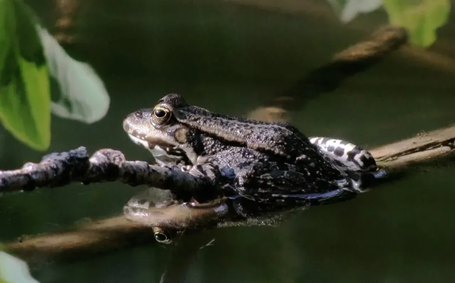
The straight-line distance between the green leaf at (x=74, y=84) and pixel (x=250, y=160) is 5.2 cm.
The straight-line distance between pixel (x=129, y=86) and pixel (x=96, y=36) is 2.1 cm.
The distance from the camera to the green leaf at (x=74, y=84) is 15.9 cm.
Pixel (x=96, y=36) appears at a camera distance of 20.6 cm.
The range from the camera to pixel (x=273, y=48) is 21.6 cm.
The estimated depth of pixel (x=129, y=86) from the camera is 20.7 cm.
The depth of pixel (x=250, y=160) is 14.9 cm.
